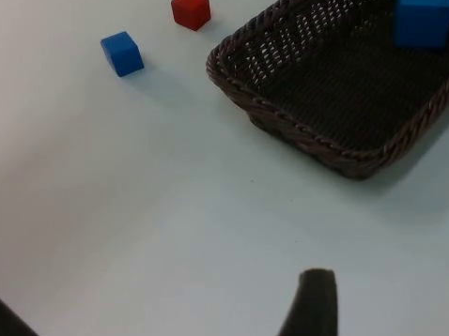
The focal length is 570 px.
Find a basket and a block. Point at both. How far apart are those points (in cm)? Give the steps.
Basket: pixel (317, 72), depth ~ 56.7 cm
Block: pixel (192, 10), depth ~ 61.0 cm
Difference in the image plane ~ 14.9 cm
Depth difference = 61.0 - 56.7 = 4.3 cm
Straight-line distance = sqrt(difference in the image plane**2 + depth difference**2) = sqrt(14.9**2 + 4.3**2) = 15.5 cm
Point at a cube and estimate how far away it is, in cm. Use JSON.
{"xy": [423, 15], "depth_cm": 54.7}
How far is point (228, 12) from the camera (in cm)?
65.2
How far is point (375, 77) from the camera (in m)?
0.561
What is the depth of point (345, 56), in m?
0.583
